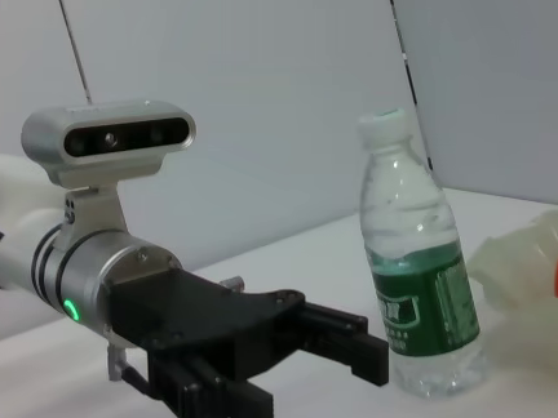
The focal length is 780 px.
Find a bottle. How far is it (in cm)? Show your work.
Location: (413, 267)
Endpoints: (384, 114), (445, 394)
Size in pixels = √((445 − 384)² + (394 − 114)²) = 287 px
True size ≈ 18.0 cm
Depth = focal length × true size ÷ size in pixels = 780 × 18.0 ÷ 287 = 48.9 cm
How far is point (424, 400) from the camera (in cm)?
49.8
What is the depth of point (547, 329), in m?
0.463
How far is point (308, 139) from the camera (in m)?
0.987
